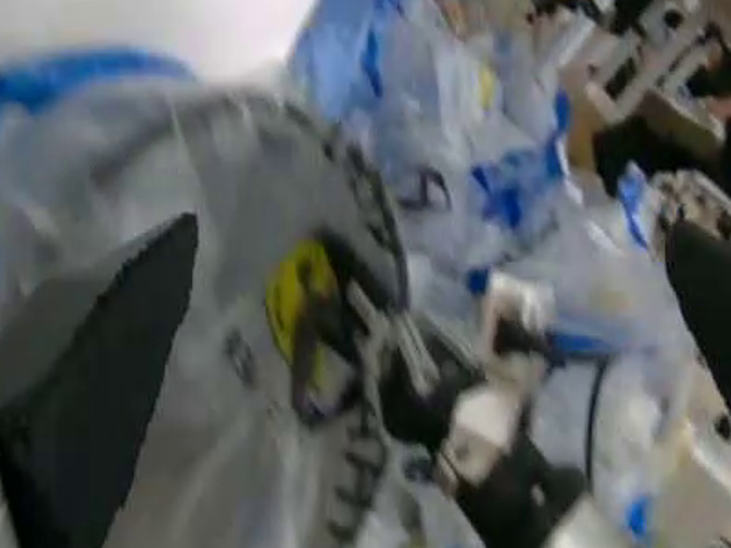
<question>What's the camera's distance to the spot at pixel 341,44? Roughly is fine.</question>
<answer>The camera is 94 centimeters from the spot at pixel 341,44.</answer>
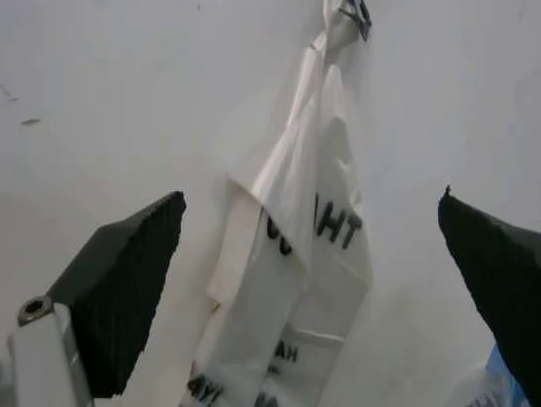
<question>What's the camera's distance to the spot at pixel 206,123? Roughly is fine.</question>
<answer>The camera is 31 centimeters from the spot at pixel 206,123.</answer>
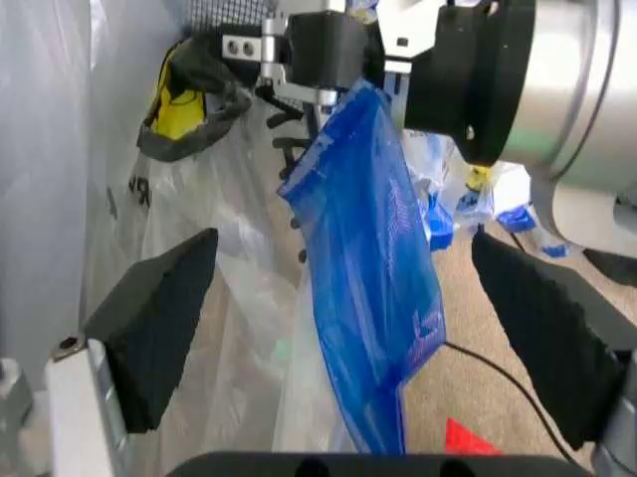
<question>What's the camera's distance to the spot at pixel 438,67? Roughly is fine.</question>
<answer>The camera is 16 centimeters from the spot at pixel 438,67.</answer>
